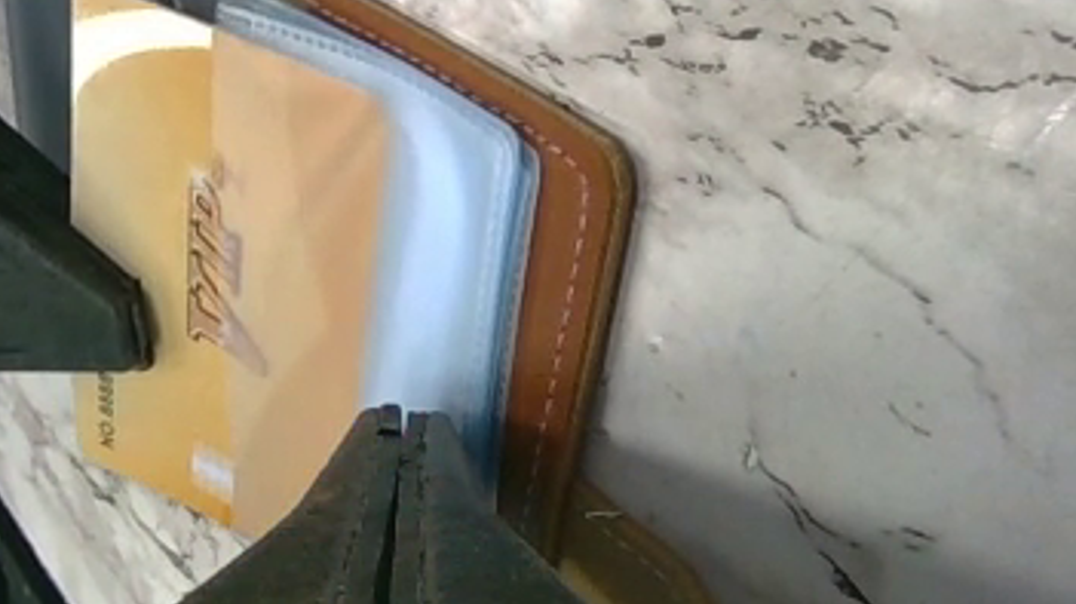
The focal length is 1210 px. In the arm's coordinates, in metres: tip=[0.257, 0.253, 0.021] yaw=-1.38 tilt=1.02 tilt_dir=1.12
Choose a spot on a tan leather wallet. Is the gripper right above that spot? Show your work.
Tan leather wallet: at (639, 581)
Where the gripper would land: (476, 417)
Offset right in the picture ~ 0.031 m
Offset up in the picture ~ -0.008 m
Picture right, in the arm's axes = (cos(yaw), sin(yaw)) = (cos(-1.38), sin(-1.38)) = (0.190, -0.982)
Picture up, in the arm's axes = (-sin(yaw), cos(yaw)) = (0.982, 0.190)
Move = offset right * picture right + offset up * picture up = 0.031 * (0.190, -0.982) + (-0.008) * (0.982, 0.190) = (-0.002, -0.032) m
New position = tip + move = (0.257, 0.253) + (-0.002, -0.032) = (0.255, 0.221) m
Distance to move = sqrt((-0.002)**2 + (-0.032)**2) = 0.032 m
Lined up (within 0.02 m)? 0.032 >= 0.02, so no
